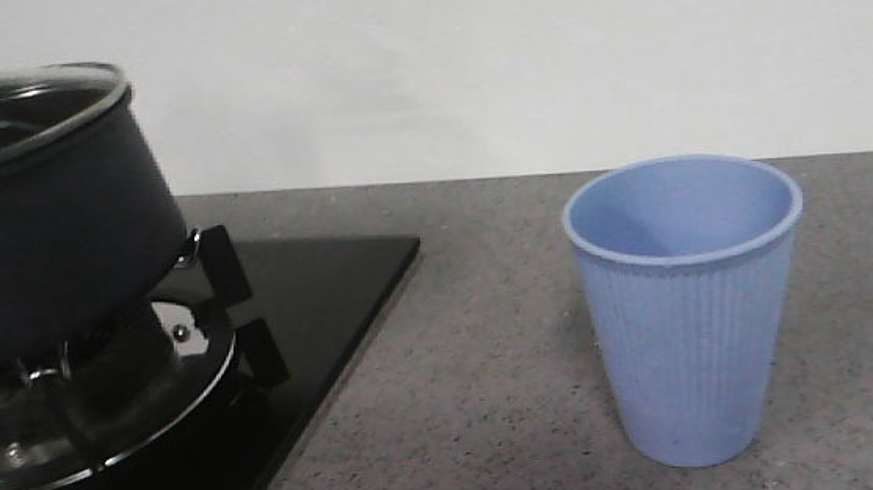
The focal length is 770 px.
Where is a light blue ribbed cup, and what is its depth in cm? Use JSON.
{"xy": [684, 238], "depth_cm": 31.6}
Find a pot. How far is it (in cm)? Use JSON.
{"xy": [91, 223], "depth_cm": 34.9}
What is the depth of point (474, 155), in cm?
59.7
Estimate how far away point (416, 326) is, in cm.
44.6
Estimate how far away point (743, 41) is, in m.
0.508
